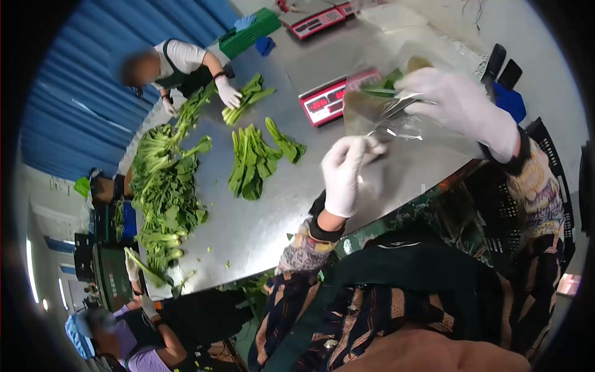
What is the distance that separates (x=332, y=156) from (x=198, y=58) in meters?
0.998

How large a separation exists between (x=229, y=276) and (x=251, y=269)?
121 millimetres

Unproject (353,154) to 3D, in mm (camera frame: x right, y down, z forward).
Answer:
(61, -42, 224)

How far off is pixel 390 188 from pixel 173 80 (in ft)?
4.425

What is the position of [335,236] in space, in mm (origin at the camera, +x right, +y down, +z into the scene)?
(54, 79, 307)

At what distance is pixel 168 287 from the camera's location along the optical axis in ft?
2.578

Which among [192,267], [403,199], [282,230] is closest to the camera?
[403,199]

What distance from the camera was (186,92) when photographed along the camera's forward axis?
100.5 centimetres

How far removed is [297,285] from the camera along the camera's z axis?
28.8 cm

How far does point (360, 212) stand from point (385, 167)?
6.01 inches

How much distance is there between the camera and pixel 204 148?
864 millimetres

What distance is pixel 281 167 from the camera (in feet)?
2.178

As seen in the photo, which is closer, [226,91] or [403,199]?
[403,199]

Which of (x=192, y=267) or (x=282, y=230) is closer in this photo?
(x=282, y=230)

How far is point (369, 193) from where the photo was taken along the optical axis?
1.749ft

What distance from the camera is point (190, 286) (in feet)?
2.378

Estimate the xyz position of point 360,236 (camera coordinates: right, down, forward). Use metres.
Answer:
(0.395, 0.334, 1.251)

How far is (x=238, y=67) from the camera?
122.8 centimetres

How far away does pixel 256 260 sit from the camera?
0.613m

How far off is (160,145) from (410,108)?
142.1 cm

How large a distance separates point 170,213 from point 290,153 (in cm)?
69.2

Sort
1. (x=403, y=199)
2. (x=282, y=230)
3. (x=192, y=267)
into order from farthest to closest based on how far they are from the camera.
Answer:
(x=192, y=267) → (x=282, y=230) → (x=403, y=199)
